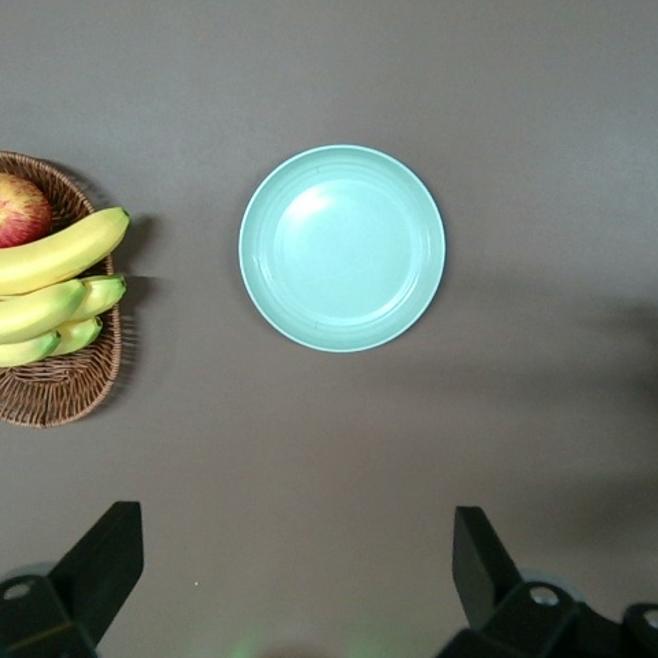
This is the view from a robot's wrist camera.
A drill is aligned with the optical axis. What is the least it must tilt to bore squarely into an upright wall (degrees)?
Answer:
77°
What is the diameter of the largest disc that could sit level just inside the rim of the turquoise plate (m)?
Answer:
0.187 m
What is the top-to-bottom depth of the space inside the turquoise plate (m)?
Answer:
0.021 m
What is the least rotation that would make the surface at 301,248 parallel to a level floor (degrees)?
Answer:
1°
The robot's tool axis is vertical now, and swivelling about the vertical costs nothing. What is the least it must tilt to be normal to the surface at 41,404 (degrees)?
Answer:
33°
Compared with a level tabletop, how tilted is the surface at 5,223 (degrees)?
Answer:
6°
